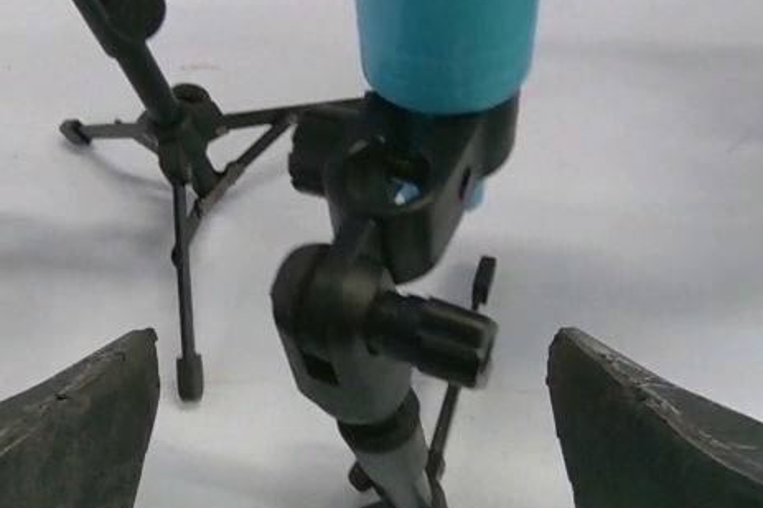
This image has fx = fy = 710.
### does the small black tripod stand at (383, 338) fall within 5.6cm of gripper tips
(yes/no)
Yes.

